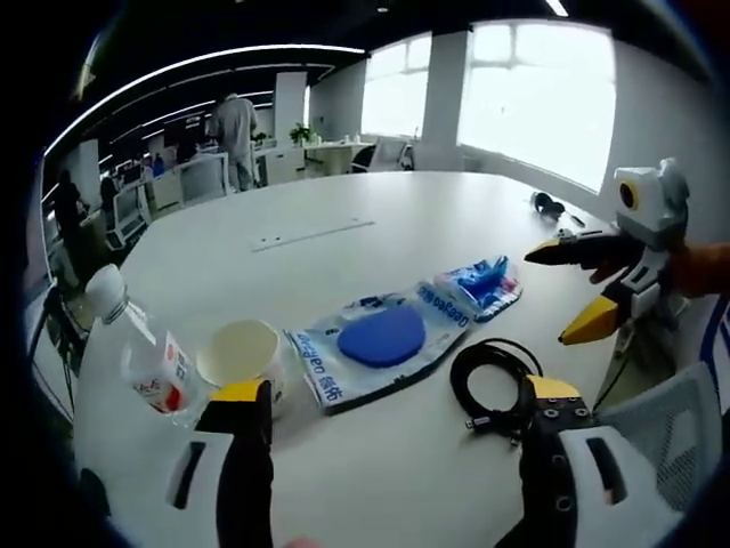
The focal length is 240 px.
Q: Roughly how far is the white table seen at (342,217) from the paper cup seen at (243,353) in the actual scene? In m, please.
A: about 0.478m
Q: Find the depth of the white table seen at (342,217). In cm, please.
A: about 59.1cm
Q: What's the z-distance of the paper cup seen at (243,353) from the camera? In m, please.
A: about 0.167m
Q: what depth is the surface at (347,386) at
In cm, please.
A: about 21.5cm
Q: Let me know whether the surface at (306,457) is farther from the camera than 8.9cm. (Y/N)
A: Y
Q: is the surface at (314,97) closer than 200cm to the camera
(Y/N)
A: N
